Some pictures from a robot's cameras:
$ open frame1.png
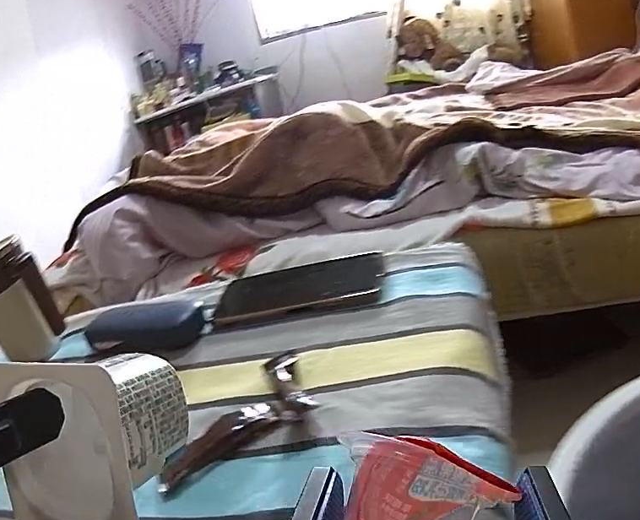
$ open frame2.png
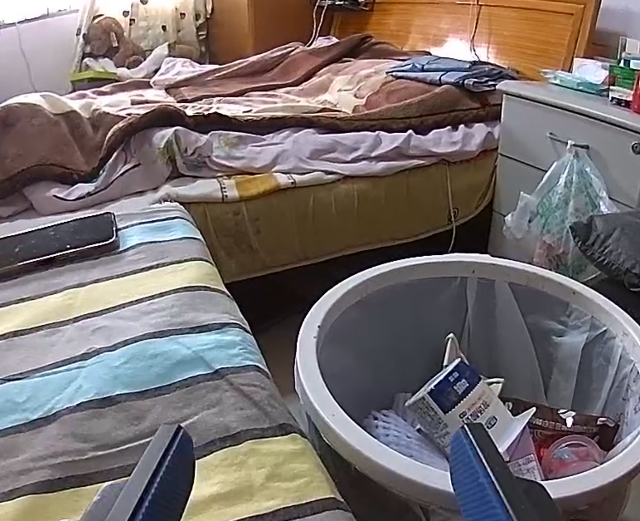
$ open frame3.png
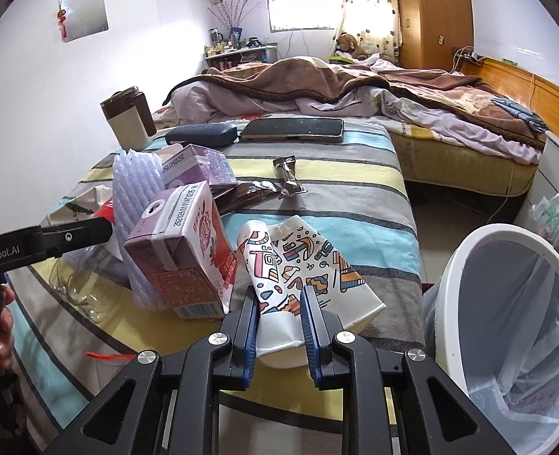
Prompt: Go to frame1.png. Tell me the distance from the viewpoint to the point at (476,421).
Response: Approx. 0.261 metres.

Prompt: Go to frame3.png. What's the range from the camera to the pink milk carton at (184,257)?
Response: Approx. 0.100 metres.

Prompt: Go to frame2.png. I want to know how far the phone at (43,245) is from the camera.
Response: Approx. 0.430 metres.

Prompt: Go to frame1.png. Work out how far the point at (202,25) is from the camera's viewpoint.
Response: Approx. 2.809 metres.

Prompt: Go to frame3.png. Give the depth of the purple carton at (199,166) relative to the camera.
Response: Approx. 0.156 metres.

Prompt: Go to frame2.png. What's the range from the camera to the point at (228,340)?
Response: Approx. 0.309 metres.

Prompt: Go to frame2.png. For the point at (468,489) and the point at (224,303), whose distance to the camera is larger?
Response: The point at (224,303).

